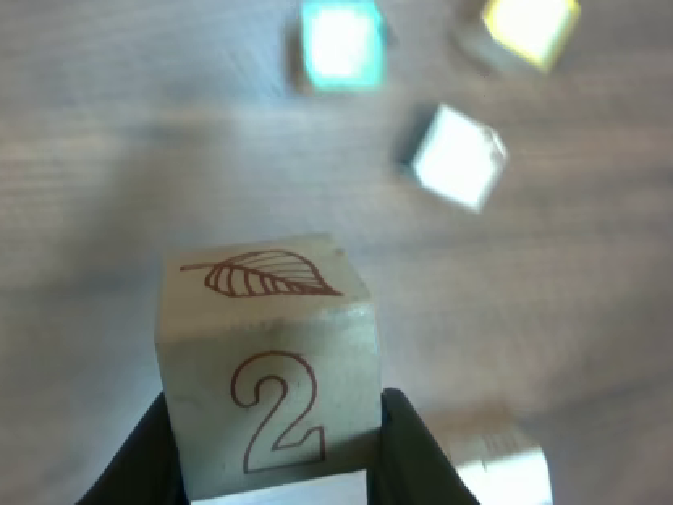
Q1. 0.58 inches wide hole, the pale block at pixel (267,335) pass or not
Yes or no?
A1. No.

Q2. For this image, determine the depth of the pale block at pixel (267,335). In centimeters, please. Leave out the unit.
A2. 7.3

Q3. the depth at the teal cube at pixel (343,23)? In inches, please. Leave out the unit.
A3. 8.0

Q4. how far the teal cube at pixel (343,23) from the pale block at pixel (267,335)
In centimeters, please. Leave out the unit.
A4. 16.4

